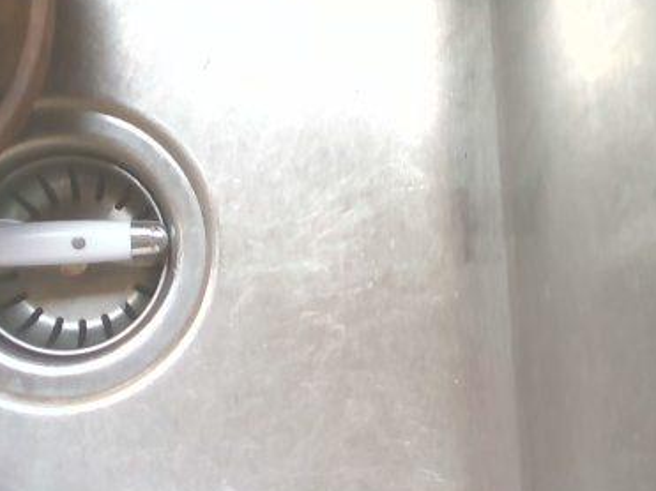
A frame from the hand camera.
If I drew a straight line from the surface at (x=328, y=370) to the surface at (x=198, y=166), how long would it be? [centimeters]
9.0 cm
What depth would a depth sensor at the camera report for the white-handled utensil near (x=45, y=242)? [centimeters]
39.3 cm
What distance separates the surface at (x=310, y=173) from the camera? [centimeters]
39.9 cm
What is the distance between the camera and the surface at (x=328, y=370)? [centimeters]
39.6 cm
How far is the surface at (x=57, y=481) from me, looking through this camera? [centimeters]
39.5 cm
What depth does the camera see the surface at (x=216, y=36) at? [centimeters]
40.0 cm
